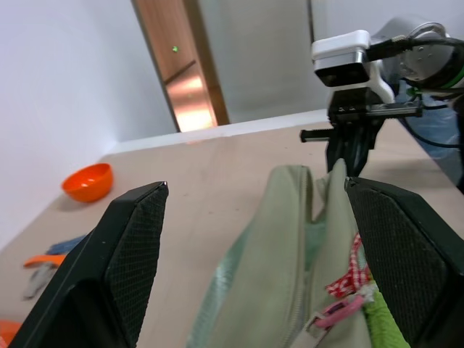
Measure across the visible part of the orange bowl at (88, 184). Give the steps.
Actual span ≈ 9.5 cm
Edges: (67, 194), (111, 174)
Span in pixels = √((111 - 67)² + (194 - 174)²) = 48 px
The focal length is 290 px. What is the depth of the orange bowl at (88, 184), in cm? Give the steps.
Distance from the camera = focal length · actual span / span in pixels = 290 · 9.5 / 48 = 57.4 cm
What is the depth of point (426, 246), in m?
0.06
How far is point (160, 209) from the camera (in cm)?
9.7
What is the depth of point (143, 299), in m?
0.07
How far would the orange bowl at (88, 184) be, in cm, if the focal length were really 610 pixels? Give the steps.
Distance from the camera = focal length · actual span / span in pixels = 610 · 9.5 / 48 = 120.7 cm
